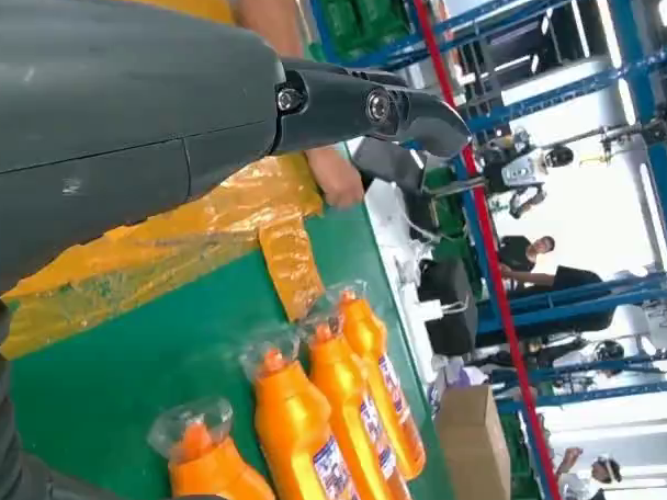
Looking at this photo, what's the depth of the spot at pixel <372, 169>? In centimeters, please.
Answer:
101.4 cm
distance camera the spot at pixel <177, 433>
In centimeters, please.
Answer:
34.9 cm
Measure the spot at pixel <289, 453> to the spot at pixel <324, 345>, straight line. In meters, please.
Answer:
0.156 m
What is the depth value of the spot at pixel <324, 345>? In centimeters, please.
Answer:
58.0 cm
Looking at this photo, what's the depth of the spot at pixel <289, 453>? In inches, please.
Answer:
17.6 in
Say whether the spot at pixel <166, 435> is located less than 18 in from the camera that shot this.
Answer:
yes
